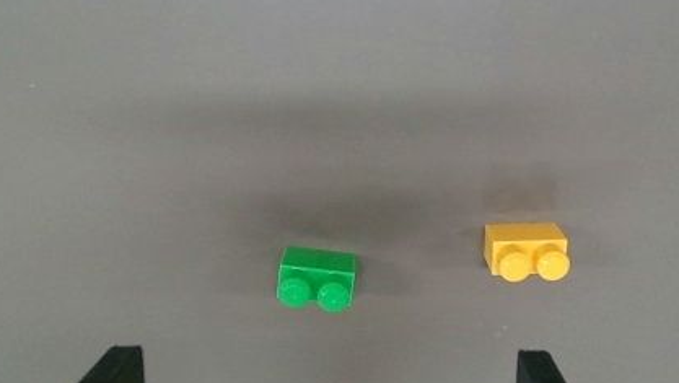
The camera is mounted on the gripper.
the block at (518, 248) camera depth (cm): 51.9
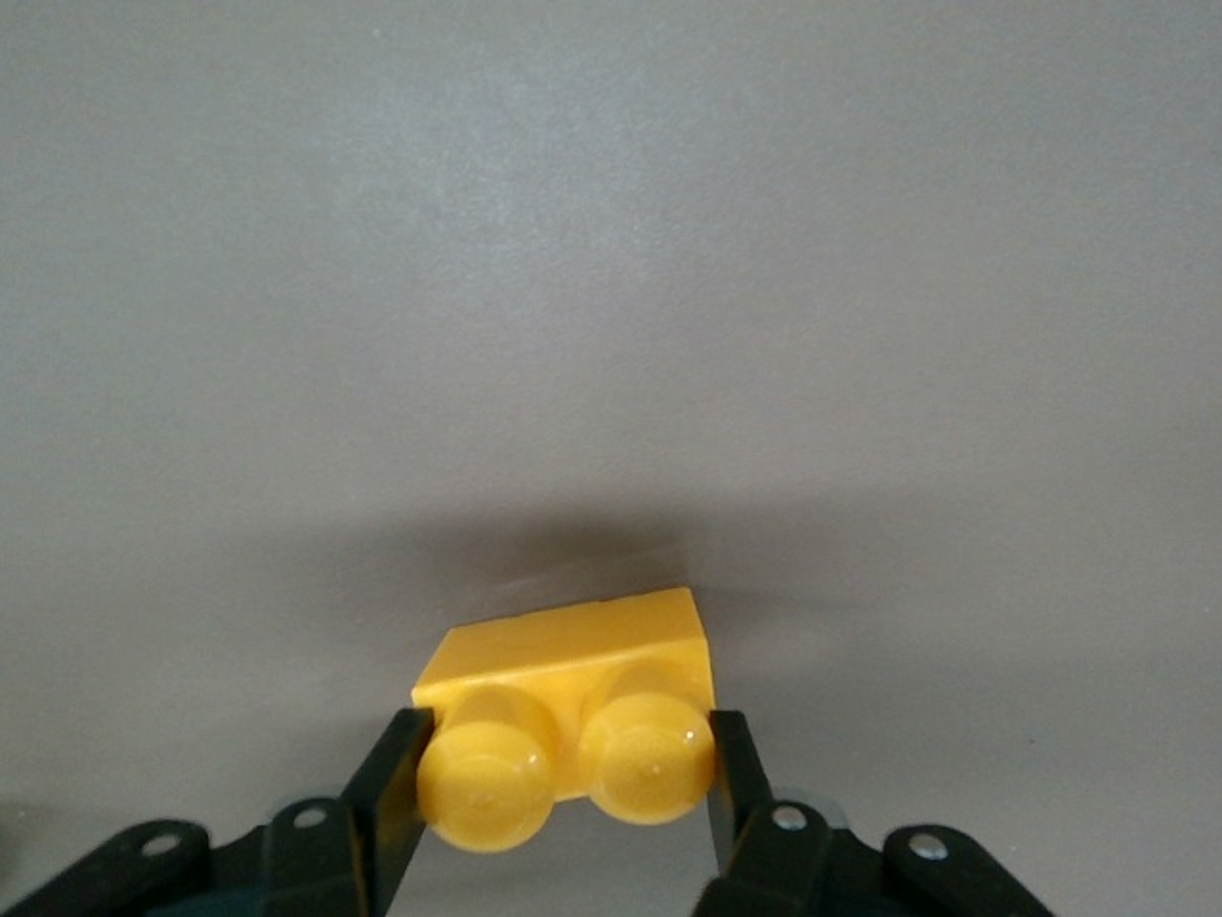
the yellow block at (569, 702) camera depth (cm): 15.3
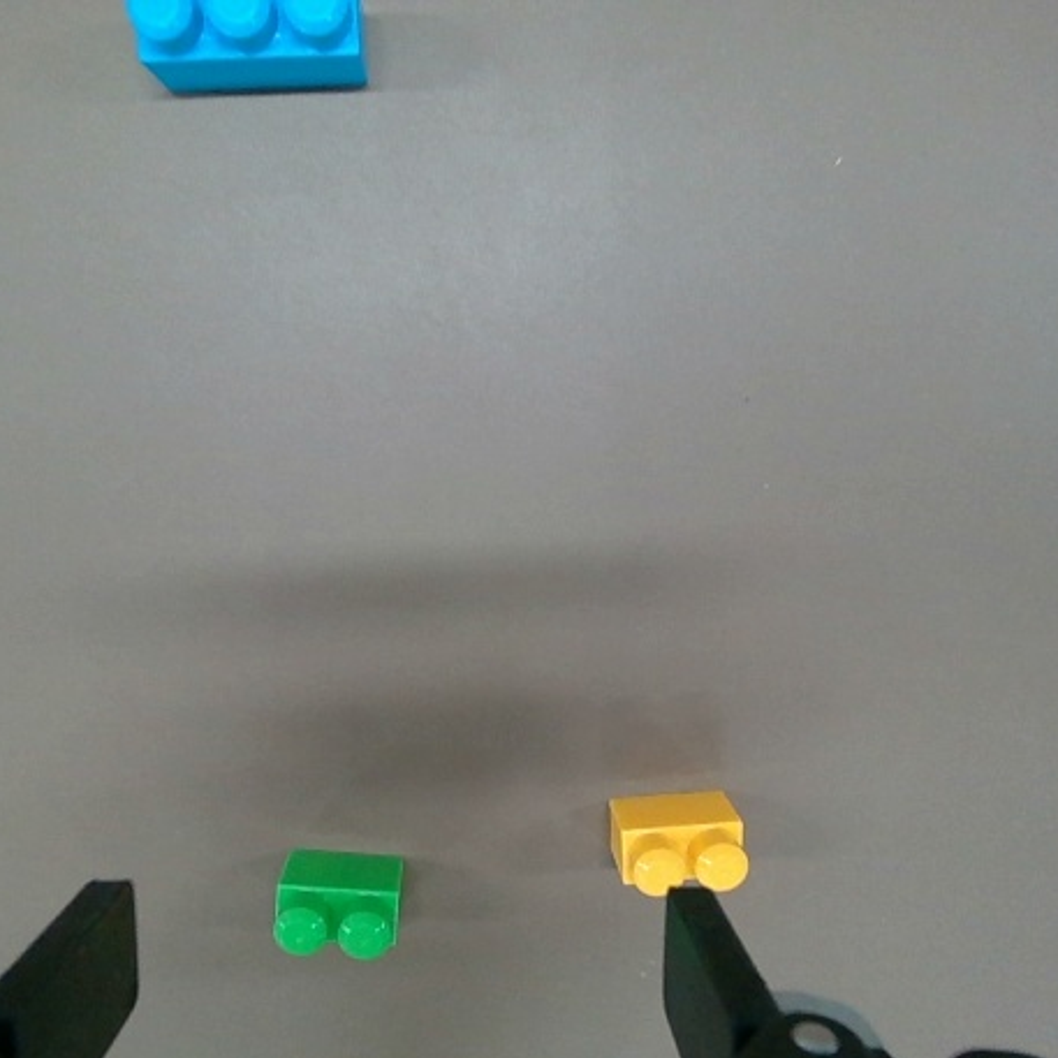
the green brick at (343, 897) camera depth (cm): 45.4
